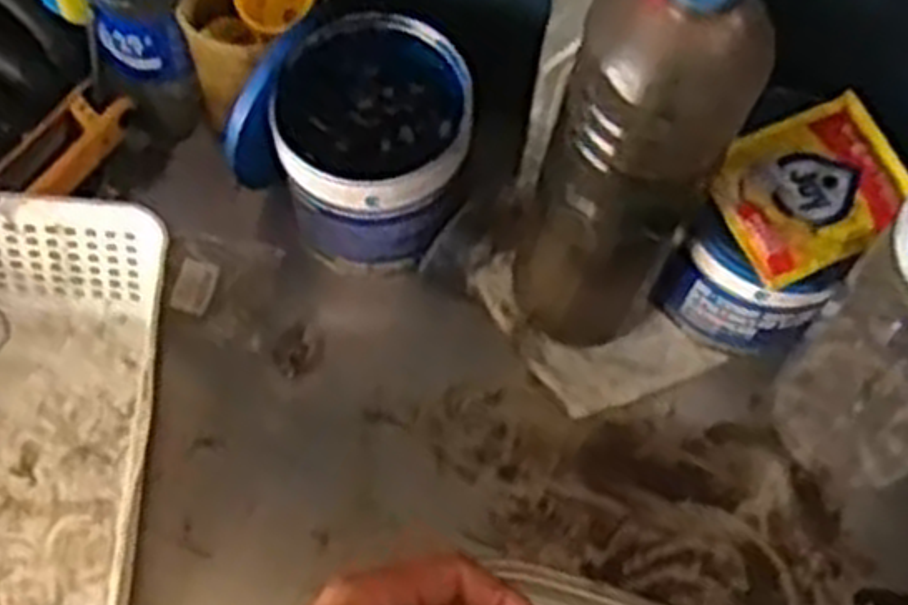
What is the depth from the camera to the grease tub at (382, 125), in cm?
67.9
